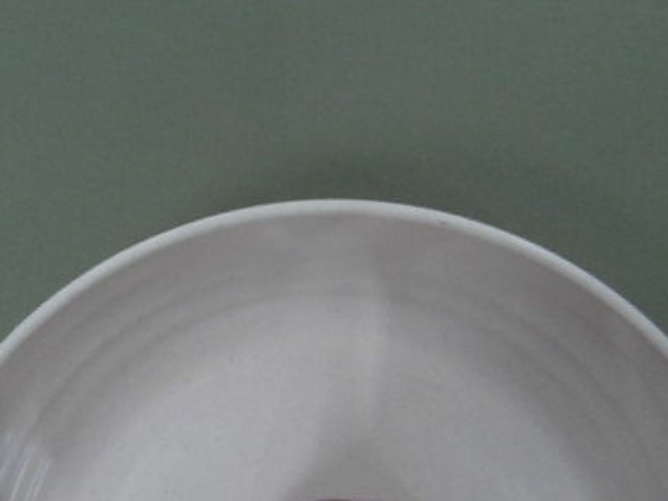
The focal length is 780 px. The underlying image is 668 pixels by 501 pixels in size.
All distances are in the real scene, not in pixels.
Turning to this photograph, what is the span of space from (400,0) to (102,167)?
0.084m

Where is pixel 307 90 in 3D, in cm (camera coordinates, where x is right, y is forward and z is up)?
(-0.7, 19.6, 3.9)

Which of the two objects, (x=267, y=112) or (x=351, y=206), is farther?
(x=267, y=112)

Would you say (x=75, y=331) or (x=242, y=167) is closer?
(x=75, y=331)

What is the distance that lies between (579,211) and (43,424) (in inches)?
5.54

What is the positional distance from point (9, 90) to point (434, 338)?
12.2cm

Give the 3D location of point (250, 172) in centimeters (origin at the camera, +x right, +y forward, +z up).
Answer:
(-2.1, 19.5, 1.9)

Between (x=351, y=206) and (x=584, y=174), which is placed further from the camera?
(x=584, y=174)

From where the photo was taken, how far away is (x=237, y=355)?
7.48 inches

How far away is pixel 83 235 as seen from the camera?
19.4 centimetres

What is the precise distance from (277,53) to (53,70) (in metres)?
0.056

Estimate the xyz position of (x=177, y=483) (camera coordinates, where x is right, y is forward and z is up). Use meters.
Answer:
(-0.039, 0.190, -0.058)

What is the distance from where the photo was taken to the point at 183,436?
7.49 inches

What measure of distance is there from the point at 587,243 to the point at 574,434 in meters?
0.046

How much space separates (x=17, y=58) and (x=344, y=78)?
0.082 meters

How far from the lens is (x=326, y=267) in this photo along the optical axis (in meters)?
0.182

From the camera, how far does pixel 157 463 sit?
19.0 cm

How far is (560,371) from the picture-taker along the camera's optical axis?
0.186 meters

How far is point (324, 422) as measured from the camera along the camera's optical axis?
19.1 cm

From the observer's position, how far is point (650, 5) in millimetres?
198

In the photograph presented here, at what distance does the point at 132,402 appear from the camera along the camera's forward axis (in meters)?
0.189
